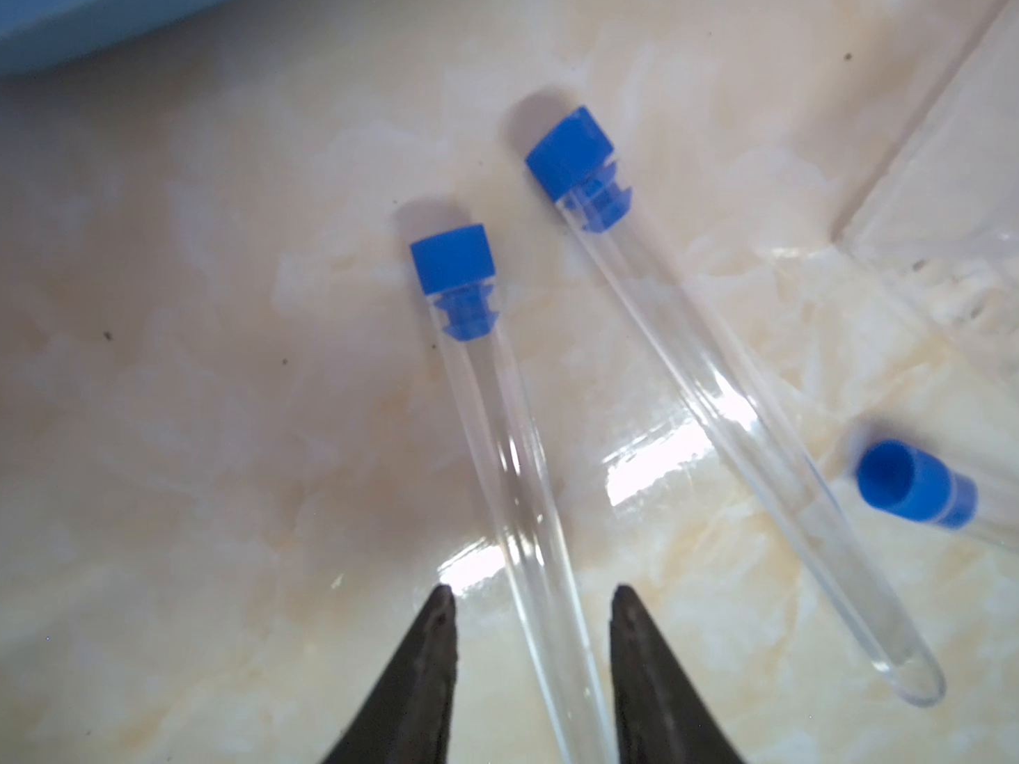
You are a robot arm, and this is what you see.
Pick the item nearer the photo's left edge: the blue lid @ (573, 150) or the test tube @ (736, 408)?
the blue lid

Putting the test tube and the blue lid in a lunchbox without changing their sideways order in the image, on which side does the test tube end up: right or left?
right

